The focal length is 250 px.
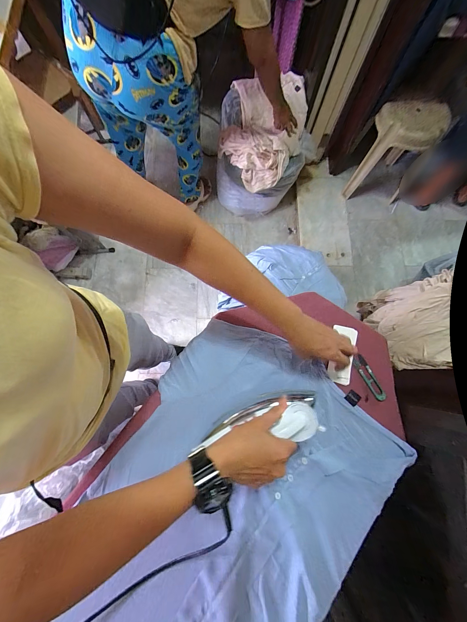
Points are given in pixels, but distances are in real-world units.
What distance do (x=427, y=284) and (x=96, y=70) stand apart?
1.215 meters

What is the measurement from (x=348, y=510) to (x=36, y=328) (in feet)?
1.812

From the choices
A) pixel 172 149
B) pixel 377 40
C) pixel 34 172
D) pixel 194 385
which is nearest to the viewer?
pixel 34 172

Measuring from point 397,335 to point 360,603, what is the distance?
0.702 metres

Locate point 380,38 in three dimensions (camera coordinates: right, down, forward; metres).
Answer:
(0.604, -1.119, 1.029)

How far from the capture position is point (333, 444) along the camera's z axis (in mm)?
478

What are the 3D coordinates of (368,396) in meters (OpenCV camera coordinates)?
(0.270, 0.171, 0.503)

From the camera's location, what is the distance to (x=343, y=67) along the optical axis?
3.613 ft

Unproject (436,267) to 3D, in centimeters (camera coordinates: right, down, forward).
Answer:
(97.8, -21.2, 121.0)

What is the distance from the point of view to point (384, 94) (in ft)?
3.962

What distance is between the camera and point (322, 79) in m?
1.101

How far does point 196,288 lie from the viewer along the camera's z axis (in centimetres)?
144.9

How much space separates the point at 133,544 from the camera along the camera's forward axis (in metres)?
0.261

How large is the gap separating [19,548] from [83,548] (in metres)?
0.059

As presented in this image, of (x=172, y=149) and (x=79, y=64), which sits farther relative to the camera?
(x=172, y=149)

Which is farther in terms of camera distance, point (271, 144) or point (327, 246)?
point (327, 246)

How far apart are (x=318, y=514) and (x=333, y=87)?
5.373 feet

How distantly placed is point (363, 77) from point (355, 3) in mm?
304

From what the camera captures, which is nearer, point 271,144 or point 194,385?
point 194,385

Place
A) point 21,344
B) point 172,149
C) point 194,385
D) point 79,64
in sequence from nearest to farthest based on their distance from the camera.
point 21,344 → point 194,385 → point 79,64 → point 172,149

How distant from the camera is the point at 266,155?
1176mm

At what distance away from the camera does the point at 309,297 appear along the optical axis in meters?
0.569

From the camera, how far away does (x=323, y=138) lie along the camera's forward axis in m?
1.455
